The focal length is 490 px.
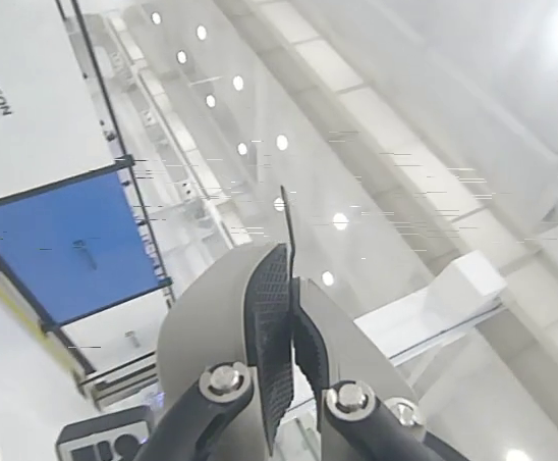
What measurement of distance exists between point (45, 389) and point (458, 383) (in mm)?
3649

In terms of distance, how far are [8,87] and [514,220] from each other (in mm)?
3782

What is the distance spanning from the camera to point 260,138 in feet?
19.999

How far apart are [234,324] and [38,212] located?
2997 millimetres

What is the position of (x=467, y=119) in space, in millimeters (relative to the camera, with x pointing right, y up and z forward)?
(1654, 943, 4040)

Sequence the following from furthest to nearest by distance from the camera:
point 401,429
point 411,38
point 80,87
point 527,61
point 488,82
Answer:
point 411,38
point 488,82
point 527,61
point 80,87
point 401,429

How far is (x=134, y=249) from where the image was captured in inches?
126.07

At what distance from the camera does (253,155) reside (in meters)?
6.322

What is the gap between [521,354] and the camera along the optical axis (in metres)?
3.829

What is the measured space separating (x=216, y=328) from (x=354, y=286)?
17.279ft

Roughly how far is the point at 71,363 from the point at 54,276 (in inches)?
38.83

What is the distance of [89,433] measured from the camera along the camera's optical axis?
337 millimetres

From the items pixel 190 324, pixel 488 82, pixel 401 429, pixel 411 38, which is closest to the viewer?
pixel 401 429

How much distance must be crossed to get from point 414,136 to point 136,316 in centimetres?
311.2

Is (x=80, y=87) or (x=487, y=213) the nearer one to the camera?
(x=80, y=87)

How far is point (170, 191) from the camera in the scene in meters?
5.911

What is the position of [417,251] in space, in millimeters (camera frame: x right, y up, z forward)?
(1438, -232, 4634)

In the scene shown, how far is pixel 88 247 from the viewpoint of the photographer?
303.7cm

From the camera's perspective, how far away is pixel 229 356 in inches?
3.85

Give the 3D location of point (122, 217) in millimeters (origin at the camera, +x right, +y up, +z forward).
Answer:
(-1007, 66, 2991)

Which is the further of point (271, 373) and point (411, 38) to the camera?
point (411, 38)

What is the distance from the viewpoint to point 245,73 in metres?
6.127

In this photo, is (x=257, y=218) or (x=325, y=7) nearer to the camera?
(x=325, y=7)
